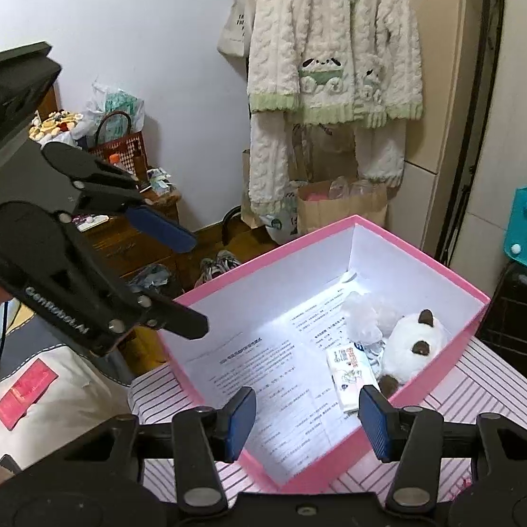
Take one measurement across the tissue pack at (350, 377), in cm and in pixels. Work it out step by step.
Actual size ≈ 4.3 cm
Edge pixels: (333, 382), (372, 371)
Size in the image = √((372 - 333)² + (382 - 371)²) = 41 px
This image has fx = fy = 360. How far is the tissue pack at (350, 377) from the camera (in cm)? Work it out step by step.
Depth = focal length × actual size / size in the image = 360 × 4.3 / 41 = 37.8 cm
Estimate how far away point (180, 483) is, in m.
0.06
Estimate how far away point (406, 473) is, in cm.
6.9
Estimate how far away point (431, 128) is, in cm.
100.7
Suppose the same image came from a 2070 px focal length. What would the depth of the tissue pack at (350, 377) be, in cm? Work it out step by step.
Depth = focal length × actual size / size in the image = 2070 × 4.3 / 41 = 217.1 cm
